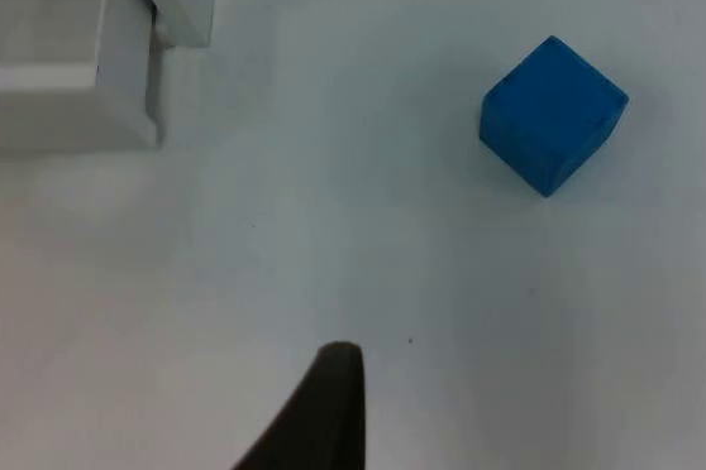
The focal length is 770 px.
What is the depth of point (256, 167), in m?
0.404
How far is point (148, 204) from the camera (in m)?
0.399
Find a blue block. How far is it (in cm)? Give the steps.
Position in the image: (551, 114)
Endpoints: (504, 159), (595, 68)
Span in the image = √((595 − 504)² + (159 − 68)²) = 129 px
Physical span ≈ 6.3 cm
Depth = focal length × physical span ÷ span in the image = 770 × 6.3 ÷ 129 = 37.6 cm
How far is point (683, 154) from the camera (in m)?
0.397
